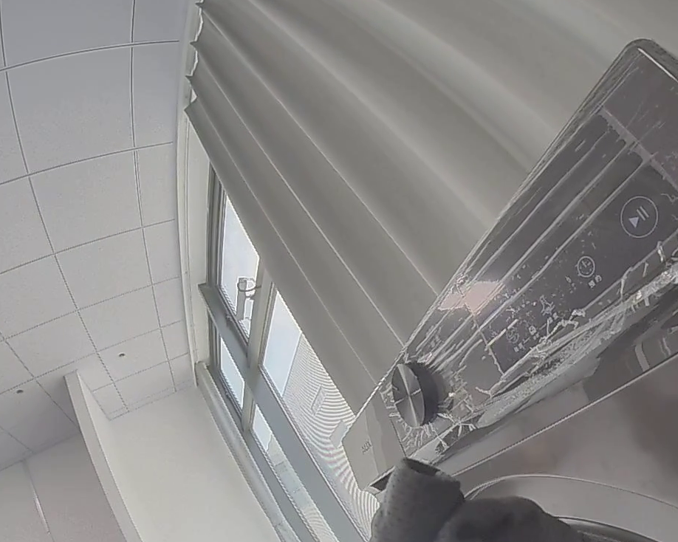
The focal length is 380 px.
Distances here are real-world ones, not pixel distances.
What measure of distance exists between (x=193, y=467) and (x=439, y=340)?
4.031m

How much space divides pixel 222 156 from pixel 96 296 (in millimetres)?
1724

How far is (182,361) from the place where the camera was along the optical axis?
3.845 metres

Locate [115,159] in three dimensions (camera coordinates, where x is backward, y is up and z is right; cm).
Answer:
(-214.5, 68.3, -127.9)

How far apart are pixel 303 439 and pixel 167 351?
177.4 centimetres

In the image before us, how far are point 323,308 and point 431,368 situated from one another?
0.963m

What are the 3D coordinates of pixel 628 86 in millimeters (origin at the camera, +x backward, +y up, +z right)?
(-141, 92, 123)

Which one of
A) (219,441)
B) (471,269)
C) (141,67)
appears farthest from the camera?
(219,441)

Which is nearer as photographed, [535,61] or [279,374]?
[535,61]

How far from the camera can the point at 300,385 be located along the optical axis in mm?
2461

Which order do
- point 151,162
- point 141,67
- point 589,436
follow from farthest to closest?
point 151,162 → point 141,67 → point 589,436

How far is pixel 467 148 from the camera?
30.73 inches

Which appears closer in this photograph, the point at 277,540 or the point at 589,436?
the point at 589,436

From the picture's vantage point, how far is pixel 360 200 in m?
1.053

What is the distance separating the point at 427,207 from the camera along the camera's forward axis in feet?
2.875

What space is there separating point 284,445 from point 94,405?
2.050 meters

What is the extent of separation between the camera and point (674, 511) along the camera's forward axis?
13.5cm

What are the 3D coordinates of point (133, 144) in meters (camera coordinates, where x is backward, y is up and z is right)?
(-2.151, 0.756, -1.172)

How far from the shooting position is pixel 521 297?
0.209 m

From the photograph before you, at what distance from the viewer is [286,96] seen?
121.7 centimetres

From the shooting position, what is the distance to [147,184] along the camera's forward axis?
2.390 m

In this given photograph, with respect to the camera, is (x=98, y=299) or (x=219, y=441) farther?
(x=219, y=441)

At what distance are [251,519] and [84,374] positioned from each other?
81.35 inches
